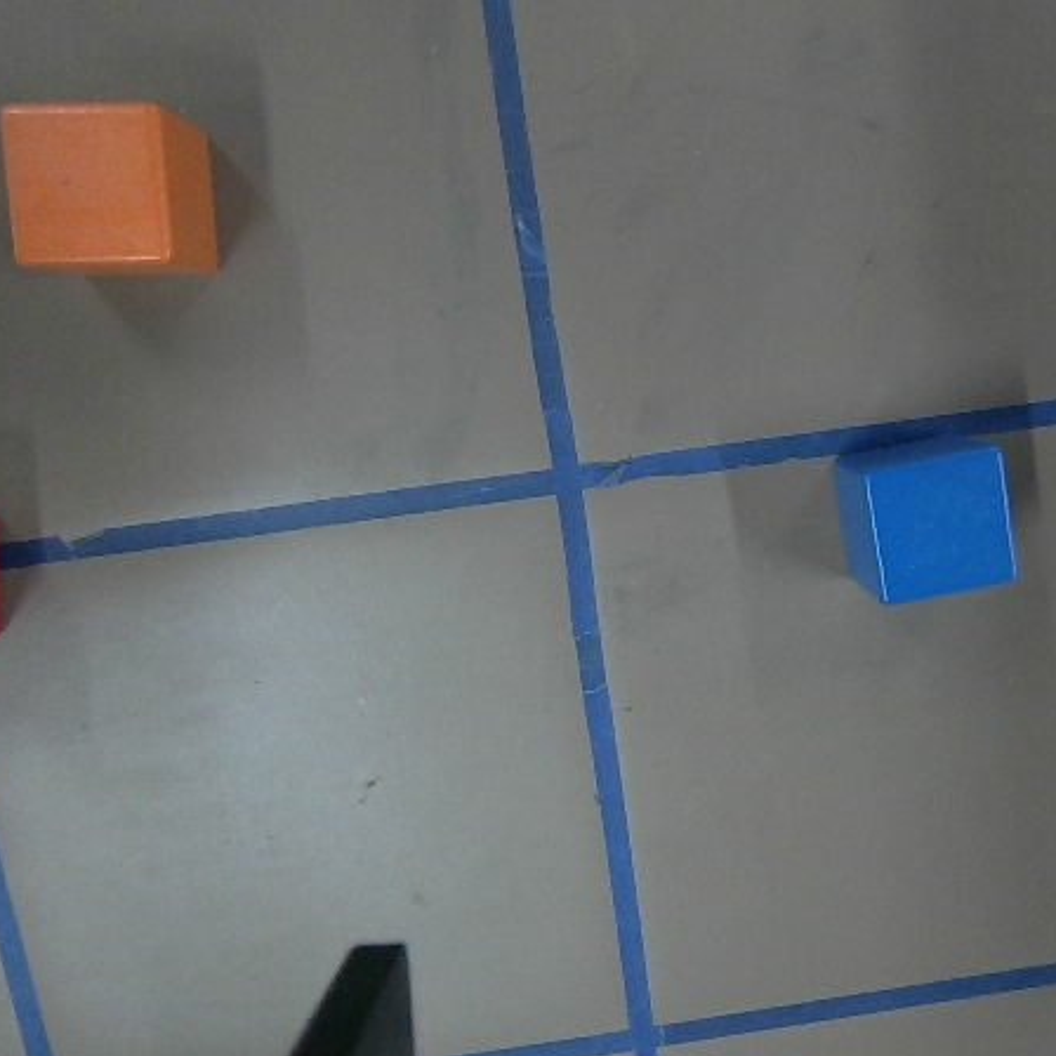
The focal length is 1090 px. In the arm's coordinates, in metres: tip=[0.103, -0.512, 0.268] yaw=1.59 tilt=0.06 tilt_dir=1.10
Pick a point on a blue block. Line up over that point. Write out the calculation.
Blue block: pixel (925, 512)
Where the gripper would land: (650, 630)
Offset right in the image ≈ 0.094 m
Offset up in the image ≈ 0.048 m
Image right, in the arm's axes = (cos(yaw), sin(yaw)) = (cos(1.59), sin(1.59)) = (-0.019, 1.000)
Image up, in the arm's axes = (-sin(yaw), cos(yaw)) = (-1.000, -0.019)
Move = offset right × image right + offset up × image up = 0.094 × (-0.019, 1.000) + 0.048 × (-1.000, -0.019) = (-0.050, 0.093) m
Target = tip + move = (0.103, -0.512) + (-0.050, 0.093) = (0.053, -0.419) m
Length of the move = √((-0.050)² + 0.093²) = 0.106 m
Lined up before the move (within 0.02 m)? 0.106 ≥ 0.02, so no
